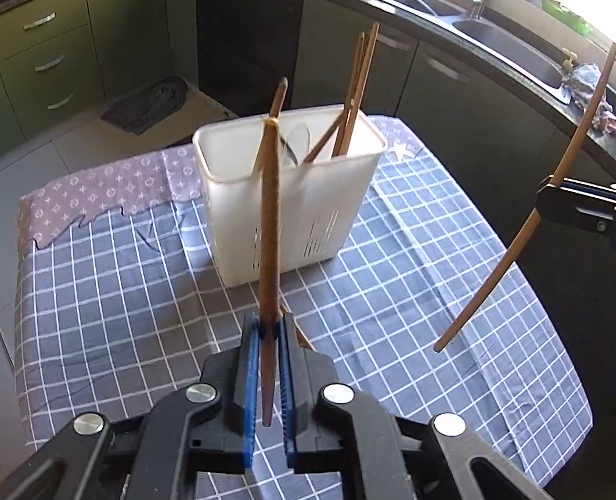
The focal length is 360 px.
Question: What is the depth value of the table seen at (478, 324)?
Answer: 37.5 cm

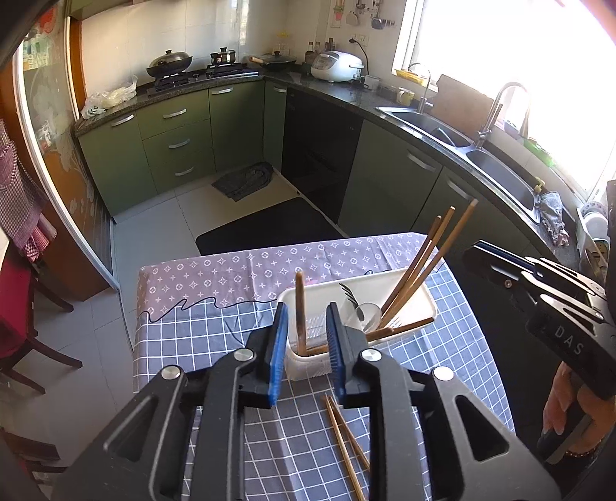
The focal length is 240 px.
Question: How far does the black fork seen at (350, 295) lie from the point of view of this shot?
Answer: 21.5 cm

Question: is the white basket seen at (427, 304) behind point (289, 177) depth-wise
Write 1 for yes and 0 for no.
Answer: 0

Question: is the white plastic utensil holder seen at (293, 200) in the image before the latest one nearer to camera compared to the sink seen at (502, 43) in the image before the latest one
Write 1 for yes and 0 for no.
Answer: 1

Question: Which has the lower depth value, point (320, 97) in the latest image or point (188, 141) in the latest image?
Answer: point (320, 97) in the latest image

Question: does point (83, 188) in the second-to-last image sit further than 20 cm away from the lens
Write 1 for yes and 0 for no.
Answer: 1

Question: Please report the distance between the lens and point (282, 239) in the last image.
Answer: 137.5 cm

